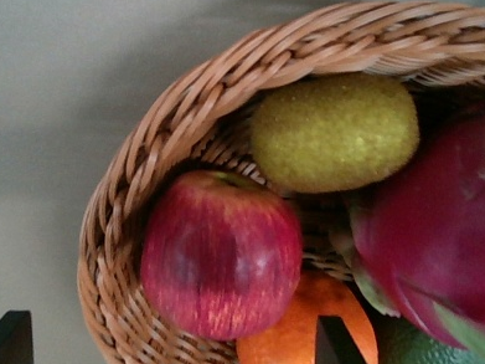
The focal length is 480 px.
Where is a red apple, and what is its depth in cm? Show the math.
Pixel: (221, 254)
Edge pixels: (209, 339), (235, 174)
Span in the image = sqrt((235 - 209)**2 + (339 - 174)**2) = 167 px
Physical span ~ 7.0 cm
Depth = focal length * physical span / span in the image = 480 * 7.0 / 167 = 20.1 cm
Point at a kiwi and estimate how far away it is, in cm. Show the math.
Pixel: (335, 132)
Edge pixels: (250, 143), (419, 122)
Span in the image = sqrt((419 - 250)**2 + (143 - 122)**2) = 170 px
Physical span ~ 6.5 cm
Depth = focal length * physical span / span in the image = 480 * 6.5 / 170 = 18.4 cm
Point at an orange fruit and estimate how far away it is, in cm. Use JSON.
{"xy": [300, 362], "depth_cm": 22.1}
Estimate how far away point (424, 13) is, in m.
0.164
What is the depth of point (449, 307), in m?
0.173
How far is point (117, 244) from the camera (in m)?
0.201
